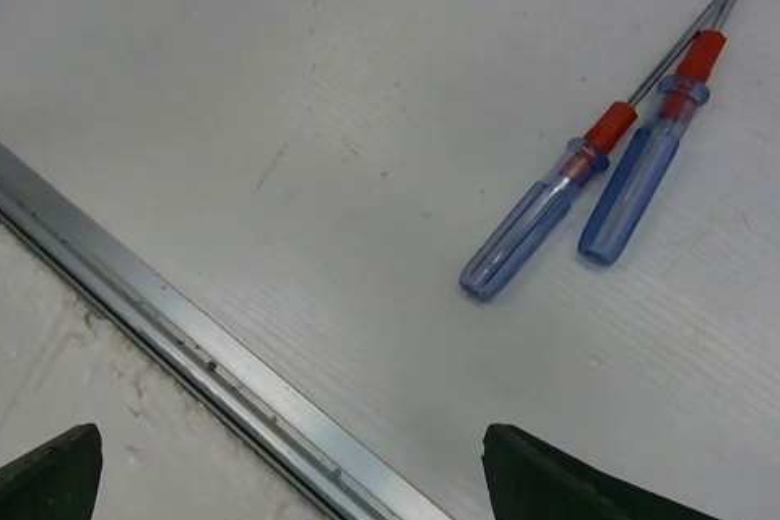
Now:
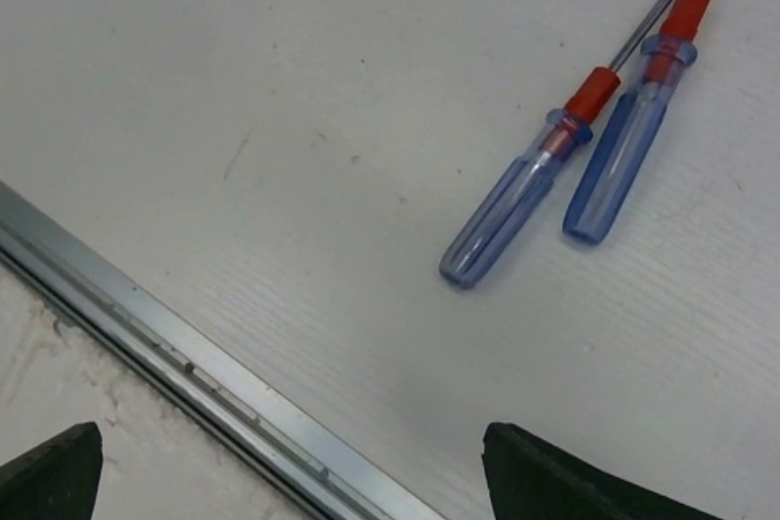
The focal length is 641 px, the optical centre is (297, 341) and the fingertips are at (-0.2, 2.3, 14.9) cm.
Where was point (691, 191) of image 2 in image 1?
[699, 221]
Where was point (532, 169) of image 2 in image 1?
[551, 193]
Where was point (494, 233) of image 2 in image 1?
[513, 250]
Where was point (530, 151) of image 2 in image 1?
[550, 176]
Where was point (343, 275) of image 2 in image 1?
[367, 283]
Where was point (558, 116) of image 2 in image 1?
[578, 144]
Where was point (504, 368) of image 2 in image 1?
[516, 378]
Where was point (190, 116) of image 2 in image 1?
[229, 127]
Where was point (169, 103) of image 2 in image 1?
[209, 114]
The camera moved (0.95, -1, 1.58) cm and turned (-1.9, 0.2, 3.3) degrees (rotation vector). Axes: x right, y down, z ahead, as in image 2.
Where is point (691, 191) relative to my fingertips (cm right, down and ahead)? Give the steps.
Same point in image 1: (699, 221)
Lens distortion: small
Without the rotation = (699, 221) rotated by (1.9, -0.2, -3.3) degrees = (691, 176)
Shift in y = 176 − 191 = -15 px
Pixels from centre = 176 − 341 = -165 px
Depth = (focal length × move down − pixels from centre × move ahead) / shift = (641 × (-1) − (-165) × 1.58) / (-15) = (-641 − (-260.7)) / (-15) = -380.3 / (-15) = 25.4 cm
Right of the camera ≈ 15.9 cm
Down from the camera ≈ -6.0 cm
Offset = (right, down, depth) − fingertips = (15.9, -6.0, 25.4) − (-0.2, 2.3, 14.9) = (16.1, -8.3, 10.5) cm
Would the fingertips close on that exact spot? no
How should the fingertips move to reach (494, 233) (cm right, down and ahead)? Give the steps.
Same point in image 1: (513, 250)
Lens distortion: small
Without the rotation = (513, 250) rotated by (1.9, -0.2, -3.3) degrees = (505, 216)
Shift in y = 216 − 233 = -17 px
Pixels from centre = 216 − 341 = -125 px
Depth = (focal length × move down − pixels from centre × move ahead) / shift = (641 × (-1) − (-125) × 1.58) / (-17) = (-641 − (-197.5)) / (-17) = -443.5 / (-17) = 26.1 cm
Right of the camera = (x − centre x) × depth / focal length = (494 − 297) × 26.1 / 641 = 8.0 cm
Down from the camera = (y − centre y) × depth / focal length = (233 − 341) × 26.1 / 641 = -4.4 cm
Offset = (right, down, depth) − fingertips = (8.0, -4.4, 26.1) − (-0.2, 2.3, 14.9) = (8.2, -6.7, 11.2) cm
Would the fingertips close on that exact spot? no
